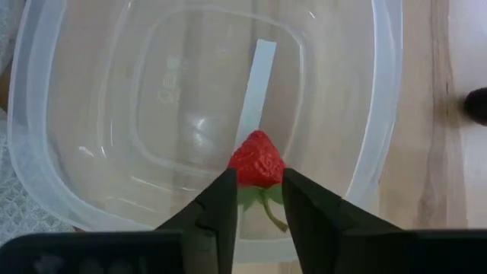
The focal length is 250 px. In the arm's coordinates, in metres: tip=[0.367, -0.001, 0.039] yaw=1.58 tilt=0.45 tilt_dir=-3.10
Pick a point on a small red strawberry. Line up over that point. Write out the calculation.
Small red strawberry: at (257, 163)
Going straight down, the gripper lands at: (264, 177)
Gap right in the picture ≈ -0.003 m
Gap up in the picture ≈ 0.007 m
Picture right, in the arm's axes = (cos(yaw), sin(yaw)) = (cos(1.58), sin(1.58)) = (-0.009, 1.000)
Picture up, in the arm's axes = (-sin(yaw), cos(yaw)) = (-1.000, -0.009)
Move = gap right * picture right + gap up * picture up = -0.003 * (-0.009, 1.000) + 0.007 * (-1.000, -0.009) = (-0.007, -0.003) m
Target = tip + move = (0.367, -0.001) + (-0.007, -0.003) = (0.360, -0.004) m
Length of the move = sqrt((-0.007)^2 + (-0.003)^2) = 0.008 m
Lined up already (within 0.02 m)? 0.008 < 0.02, so yes
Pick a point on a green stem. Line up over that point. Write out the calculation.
Green stem: at (279, 224)
Going straight down, the gripper lands at: (264, 177)
Gap right in the picture ≈ 0.012 m
Gap up in the picture ≈ -0.030 m
Picture right, in the arm's axes = (cos(yaw), sin(yaw)) = (cos(1.58), sin(1.58)) = (-0.009, 1.000)
Picture up, in the arm's axes = (-sin(yaw), cos(yaw)) = (-1.000, -0.009)
Move = gap right * picture right + gap up * picture up = 0.012 * (-0.009, 1.000) + (-0.030) * (-1.000, -0.009) = (0.030, 0.012) m
Target = tip + move = (0.367, -0.001) + (0.030, 0.012) = (0.397, 0.011) m
Length of the move = sqrt(0.030^2 + 0.012^2) = 0.032 m
Lined up already (within 0.02 m)? 0.032 >= 0.02, so no
